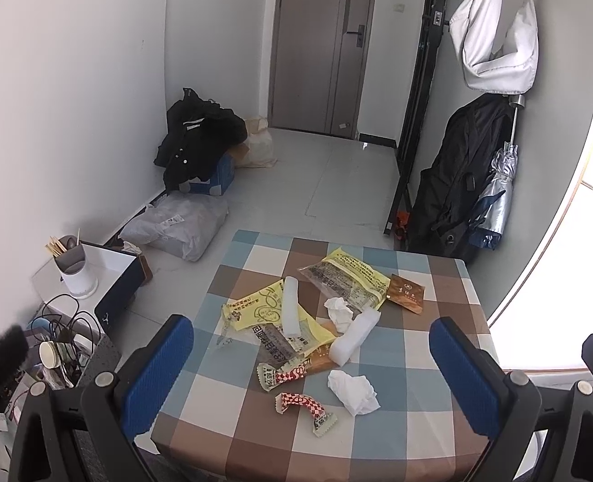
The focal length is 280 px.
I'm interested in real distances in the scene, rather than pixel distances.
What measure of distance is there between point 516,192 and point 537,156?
3.86 inches

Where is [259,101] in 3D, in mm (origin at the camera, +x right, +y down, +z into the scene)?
(-363, -1306, 2395)

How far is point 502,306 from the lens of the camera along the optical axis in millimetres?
442

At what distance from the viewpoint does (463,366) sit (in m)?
0.073

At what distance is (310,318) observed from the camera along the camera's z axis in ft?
1.207

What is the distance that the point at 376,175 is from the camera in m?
1.827

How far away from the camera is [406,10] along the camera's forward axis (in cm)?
159.7

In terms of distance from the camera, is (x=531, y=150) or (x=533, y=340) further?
(x=533, y=340)

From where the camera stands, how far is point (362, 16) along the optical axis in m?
1.753

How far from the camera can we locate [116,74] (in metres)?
0.778

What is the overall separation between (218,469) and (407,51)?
2.644 meters

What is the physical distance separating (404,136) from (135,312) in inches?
86.10

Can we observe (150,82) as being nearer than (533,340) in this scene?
No

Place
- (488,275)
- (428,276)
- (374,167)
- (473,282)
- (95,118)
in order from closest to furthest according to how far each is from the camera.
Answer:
(428,276), (488,275), (473,282), (95,118), (374,167)

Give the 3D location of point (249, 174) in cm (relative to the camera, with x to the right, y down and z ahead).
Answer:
(-29.3, -41.2, 168.6)

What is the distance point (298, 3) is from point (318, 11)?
7.77 inches

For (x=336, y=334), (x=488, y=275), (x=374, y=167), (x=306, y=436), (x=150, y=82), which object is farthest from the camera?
(x=374, y=167)

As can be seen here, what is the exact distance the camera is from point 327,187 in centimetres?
161.4

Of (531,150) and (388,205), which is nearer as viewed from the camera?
(531,150)

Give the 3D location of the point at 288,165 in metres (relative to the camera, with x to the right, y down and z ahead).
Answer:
(-0.058, -0.507, 1.829)

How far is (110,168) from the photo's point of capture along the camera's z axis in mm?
918

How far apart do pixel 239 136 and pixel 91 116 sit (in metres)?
0.753

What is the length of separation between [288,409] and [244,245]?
289mm
